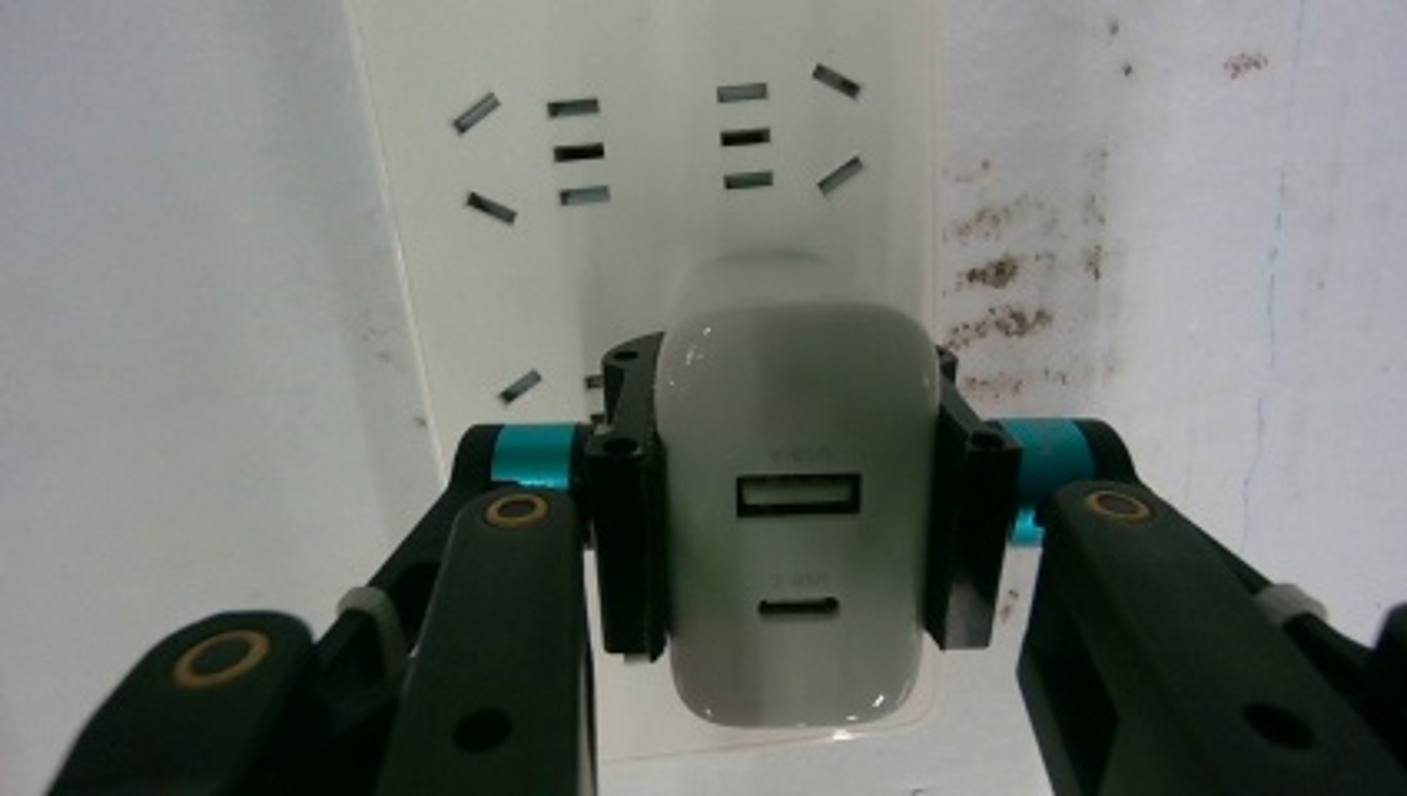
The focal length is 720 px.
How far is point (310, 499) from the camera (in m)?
0.150
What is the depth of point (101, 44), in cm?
12.5
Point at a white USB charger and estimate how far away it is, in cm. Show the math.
Location: (798, 416)
Opposite edges: (668, 492), (927, 492)
Span in pixels = 927 - 668 = 259 px
Actual span ≈ 3.1 cm
Distance from the camera = focal length × actual span / span in pixels = 720 × 3.1 / 259 = 8.6 cm
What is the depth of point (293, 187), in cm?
13.3
